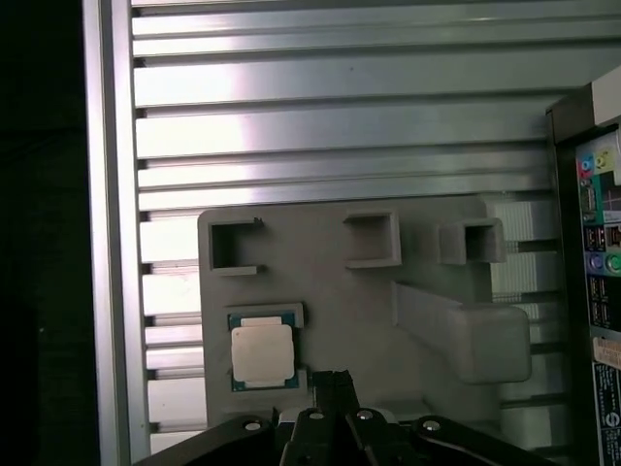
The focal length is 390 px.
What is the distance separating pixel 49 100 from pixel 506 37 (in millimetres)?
1244

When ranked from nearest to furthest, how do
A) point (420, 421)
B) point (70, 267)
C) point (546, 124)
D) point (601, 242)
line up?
1. point (420, 421)
2. point (601, 242)
3. point (546, 124)
4. point (70, 267)

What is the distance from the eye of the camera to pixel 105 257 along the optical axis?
289mm

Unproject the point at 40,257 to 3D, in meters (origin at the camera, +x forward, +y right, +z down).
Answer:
(1.103, -0.776, 0.060)

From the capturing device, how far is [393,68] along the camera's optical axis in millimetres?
299

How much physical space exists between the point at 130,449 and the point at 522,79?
41.6cm

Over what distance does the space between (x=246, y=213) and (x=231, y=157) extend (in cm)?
4.5

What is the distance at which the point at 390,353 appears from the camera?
28.6 centimetres

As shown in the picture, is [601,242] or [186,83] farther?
[186,83]

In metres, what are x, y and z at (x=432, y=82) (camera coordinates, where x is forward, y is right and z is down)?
(0.299, 0.097, -0.121)

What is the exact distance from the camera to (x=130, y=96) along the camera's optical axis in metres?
0.295

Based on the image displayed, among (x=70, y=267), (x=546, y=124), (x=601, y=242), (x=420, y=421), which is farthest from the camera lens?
(x=70, y=267)

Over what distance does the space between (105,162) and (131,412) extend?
190 mm

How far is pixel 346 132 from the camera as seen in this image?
0.974 ft

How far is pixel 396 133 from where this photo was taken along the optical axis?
0.977 ft

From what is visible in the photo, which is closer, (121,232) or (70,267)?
(121,232)

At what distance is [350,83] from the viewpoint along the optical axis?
29.8 centimetres

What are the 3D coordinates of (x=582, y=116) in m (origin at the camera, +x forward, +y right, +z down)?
(0.254, 0.183, -0.080)

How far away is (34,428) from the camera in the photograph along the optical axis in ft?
3.551

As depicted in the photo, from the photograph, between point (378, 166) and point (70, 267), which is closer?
point (378, 166)

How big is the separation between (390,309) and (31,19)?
1395 mm

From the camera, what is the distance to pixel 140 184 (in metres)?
0.293

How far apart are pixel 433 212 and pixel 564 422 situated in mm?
192
